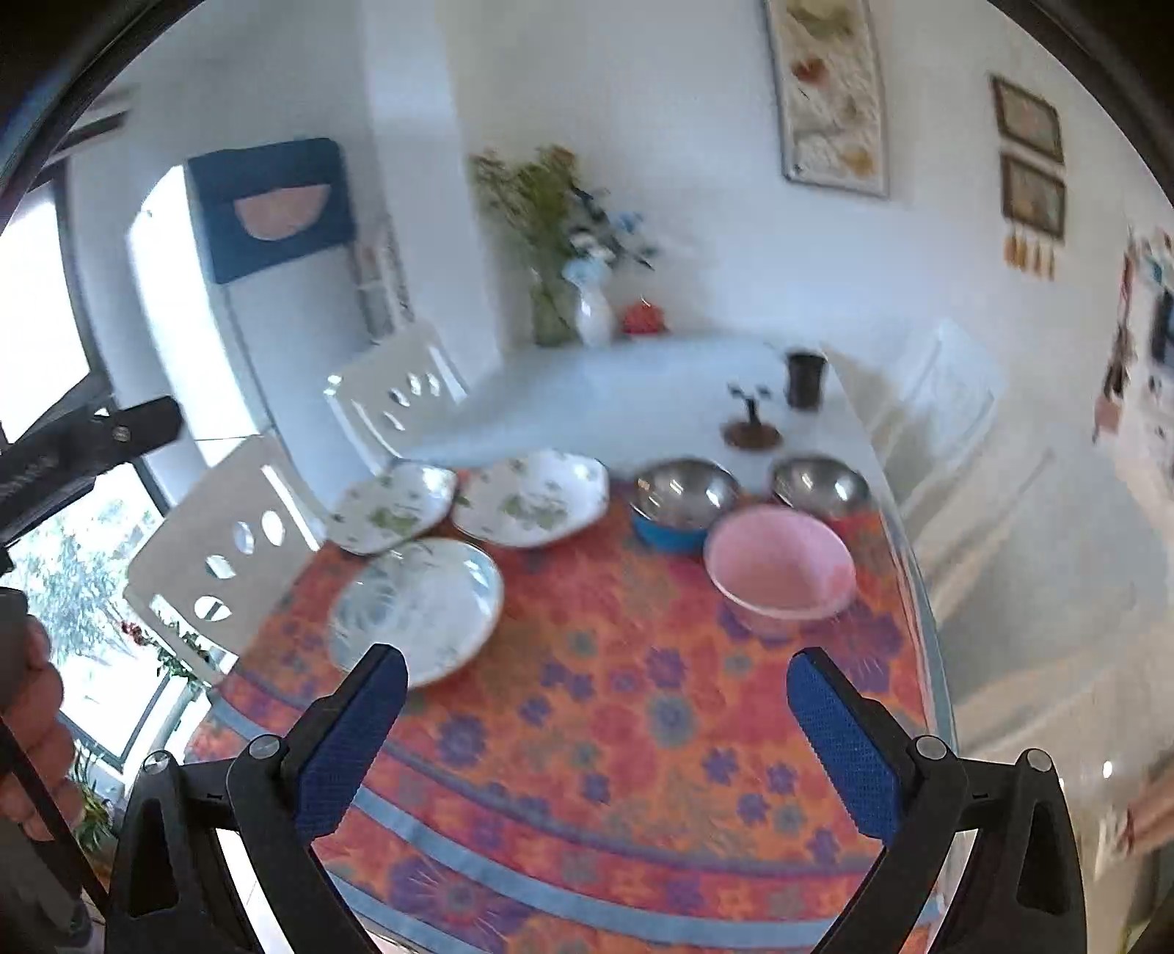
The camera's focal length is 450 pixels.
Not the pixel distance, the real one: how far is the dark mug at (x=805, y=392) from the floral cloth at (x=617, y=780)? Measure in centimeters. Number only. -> 66.9
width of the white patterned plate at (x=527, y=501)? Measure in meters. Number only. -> 0.195
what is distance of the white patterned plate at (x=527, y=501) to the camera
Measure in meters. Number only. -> 0.581
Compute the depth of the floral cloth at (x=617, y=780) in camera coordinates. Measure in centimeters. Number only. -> 31.0
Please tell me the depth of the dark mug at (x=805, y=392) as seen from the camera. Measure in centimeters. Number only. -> 69.5
